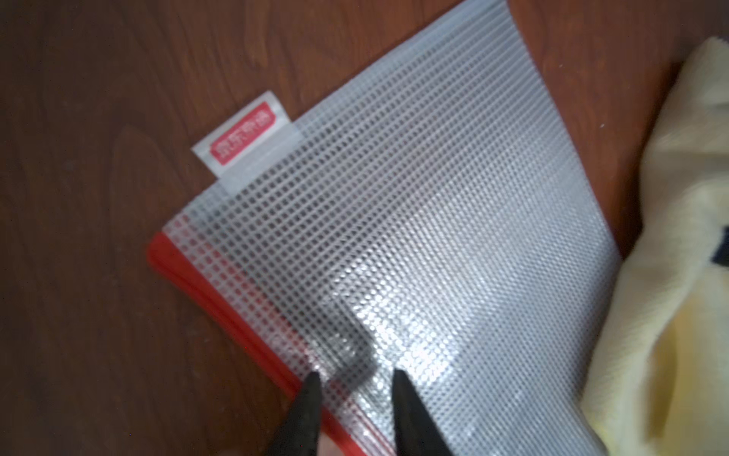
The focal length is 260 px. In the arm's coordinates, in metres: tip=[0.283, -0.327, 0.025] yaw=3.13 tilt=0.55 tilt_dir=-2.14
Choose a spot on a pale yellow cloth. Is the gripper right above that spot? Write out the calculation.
Pale yellow cloth: pixel (657, 390)
Spot straight below the gripper: (354, 364)
Error right in the picture ≈ 0.184 m
Error up in the picture ≈ -0.039 m
Picture right, in the arm's axes = (cos(yaw), sin(yaw)) = (cos(3.13), sin(3.13)) = (-1.000, 0.012)
Picture up, in the arm's axes = (-sin(yaw), cos(yaw)) = (-0.012, -1.000)
Move = error right · picture right + error up · picture up = 0.184 · (-1.000, 0.012) + (-0.039) · (-0.012, -1.000) = (-0.184, 0.041) m
New position = tip + move = (0.283, -0.327) + (-0.184, 0.041) = (0.099, -0.286) m
Length of the move = √((-0.184)² + 0.041²) = 0.189 m
Lined up (within 0.02 m)? 0.189 ≥ 0.02, so no
